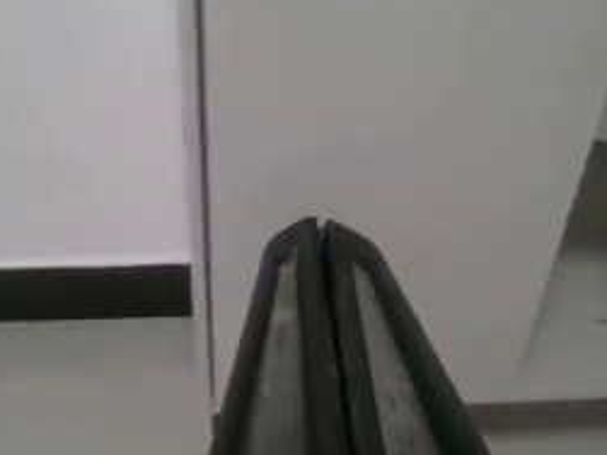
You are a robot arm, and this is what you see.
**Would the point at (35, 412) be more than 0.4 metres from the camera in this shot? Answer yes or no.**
yes

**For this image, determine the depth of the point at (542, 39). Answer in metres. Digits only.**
0.495

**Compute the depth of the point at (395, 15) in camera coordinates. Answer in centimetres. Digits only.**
47.2

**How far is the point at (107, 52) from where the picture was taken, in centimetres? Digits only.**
75.1

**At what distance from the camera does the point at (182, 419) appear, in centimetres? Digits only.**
80.1

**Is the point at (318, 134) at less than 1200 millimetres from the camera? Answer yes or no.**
yes

